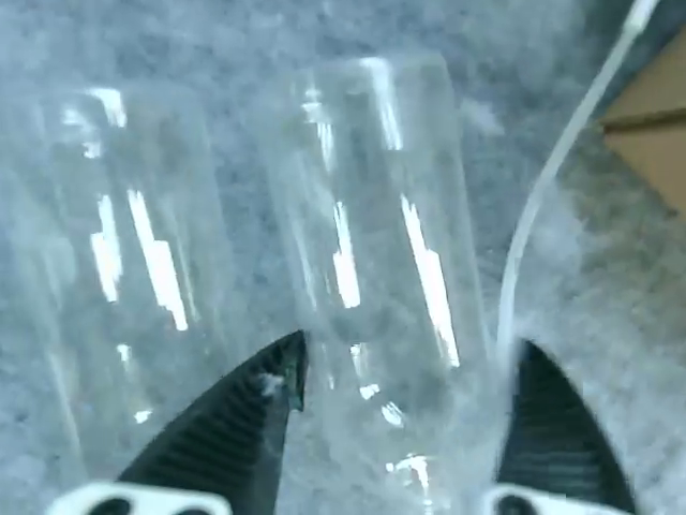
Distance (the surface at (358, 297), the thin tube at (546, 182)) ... 0.056 metres.
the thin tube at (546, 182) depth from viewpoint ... 0.123 metres.
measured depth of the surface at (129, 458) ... 0.138 metres.
